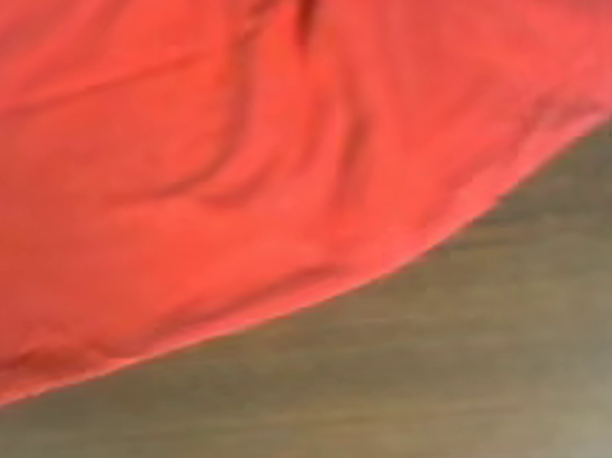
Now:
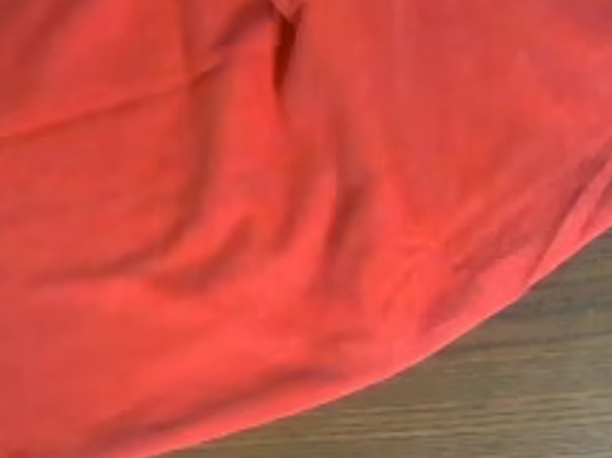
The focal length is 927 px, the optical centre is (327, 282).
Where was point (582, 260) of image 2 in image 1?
[539, 177]
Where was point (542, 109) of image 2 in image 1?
[506, 60]
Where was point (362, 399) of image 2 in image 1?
[369, 292]
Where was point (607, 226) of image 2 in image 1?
[558, 150]
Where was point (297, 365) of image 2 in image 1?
[317, 265]
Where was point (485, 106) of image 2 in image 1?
[462, 58]
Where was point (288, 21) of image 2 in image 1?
out of view
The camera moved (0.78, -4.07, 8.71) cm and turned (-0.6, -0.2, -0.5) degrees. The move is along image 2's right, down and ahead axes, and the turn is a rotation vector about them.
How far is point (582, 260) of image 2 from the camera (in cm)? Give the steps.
In image 1: (539, 177)
Lens distortion: small
Corrected for the turn = (539, 177) rotated by (0.6, 0.2, 0.5) degrees = (544, 169)
Parallax in y = 169 - 260 = -91 px
Pixels from centre = 169 - 282 = -113 px
Depth = (focal length · move down - pixels from centre · move ahead) / parallax = (927 · (-4.07) - (-113) · 8.71) / (-91) = (-3772.89 - (-984.23)) / (-91) = -2788.66 / (-91) = 30.6 cm
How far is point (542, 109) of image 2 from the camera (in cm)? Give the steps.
In image 1: (506, 60)
Lens distortion: small
Corrected for the turn = (506, 60) rotated by (0.6, 0.2, 0.5) degrees = (512, 51)
Parallax in y = 51 - 109 = -58 px
Pixels from centre = 51 - 282 = -231 px
Depth = (focal length · move down - pixels from centre · move ahead) / parallax = (927 · (-4.07) - (-231) · 8.71) / (-58) = (-3772.89 - (-2012.01)) / (-58) = -1760.88 / (-58) = 30.4 cm
